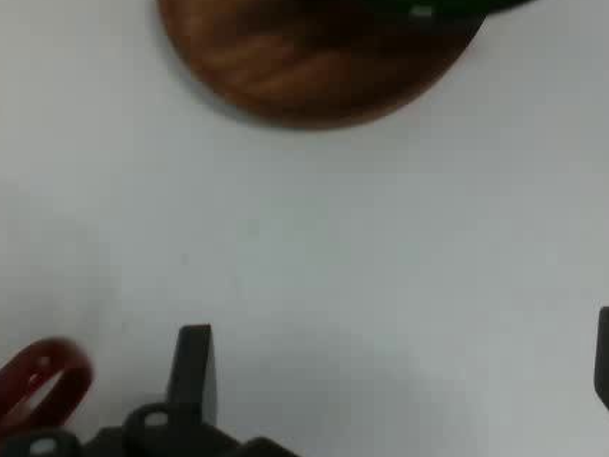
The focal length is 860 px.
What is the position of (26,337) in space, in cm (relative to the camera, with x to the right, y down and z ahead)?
(-11.3, 4.5, 34.9)

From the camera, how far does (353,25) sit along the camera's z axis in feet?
1.15

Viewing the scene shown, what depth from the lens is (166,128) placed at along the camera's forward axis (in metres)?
0.37

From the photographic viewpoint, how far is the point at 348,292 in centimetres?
34.5

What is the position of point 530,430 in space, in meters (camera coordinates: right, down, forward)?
(0.084, 0.075, 0.327)

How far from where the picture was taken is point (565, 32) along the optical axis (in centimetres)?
37.0

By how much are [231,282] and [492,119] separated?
0.13 meters

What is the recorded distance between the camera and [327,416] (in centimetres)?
33.3

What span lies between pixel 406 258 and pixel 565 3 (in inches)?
5.06

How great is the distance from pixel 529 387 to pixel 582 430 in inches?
0.92

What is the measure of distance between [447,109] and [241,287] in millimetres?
113

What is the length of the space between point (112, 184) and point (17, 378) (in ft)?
0.35

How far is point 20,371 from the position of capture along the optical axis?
0.29 m

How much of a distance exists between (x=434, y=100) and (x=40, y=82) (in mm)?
172

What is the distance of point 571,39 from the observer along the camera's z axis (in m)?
0.37

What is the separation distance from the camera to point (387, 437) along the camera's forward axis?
32.9 cm

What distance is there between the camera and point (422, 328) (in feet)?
1.11

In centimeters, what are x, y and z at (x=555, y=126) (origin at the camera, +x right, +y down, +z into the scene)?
(10.1, -4.1, 35.8)
